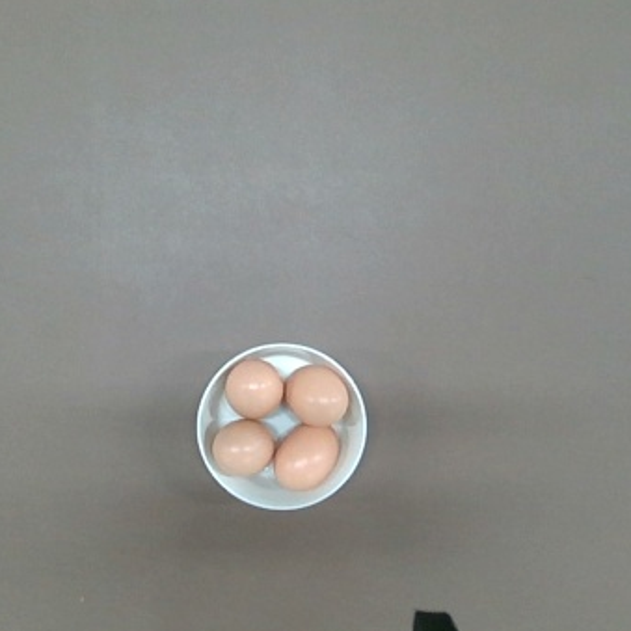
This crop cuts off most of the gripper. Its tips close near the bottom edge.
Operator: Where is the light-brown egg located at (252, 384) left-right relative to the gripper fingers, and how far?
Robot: Best guess: 0.5 in to the right.
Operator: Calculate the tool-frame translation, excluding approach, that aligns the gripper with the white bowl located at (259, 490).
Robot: You'd move 0.7 in to the right and 2.8 in down.
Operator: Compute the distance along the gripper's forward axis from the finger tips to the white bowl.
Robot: Approximately 13.7 in.
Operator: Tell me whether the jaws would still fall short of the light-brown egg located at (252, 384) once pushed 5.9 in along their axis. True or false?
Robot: True
